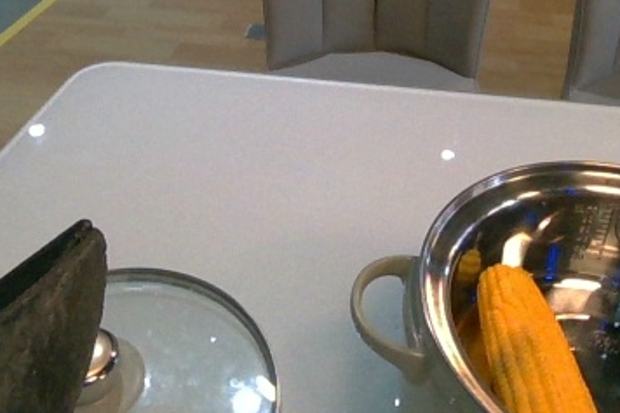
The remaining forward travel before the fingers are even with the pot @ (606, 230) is 27 cm.
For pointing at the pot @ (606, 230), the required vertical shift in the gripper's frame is down.
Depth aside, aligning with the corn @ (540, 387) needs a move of 10 cm right and 23 cm down.
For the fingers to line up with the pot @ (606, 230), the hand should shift 18 cm right.
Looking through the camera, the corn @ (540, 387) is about 35 cm away.
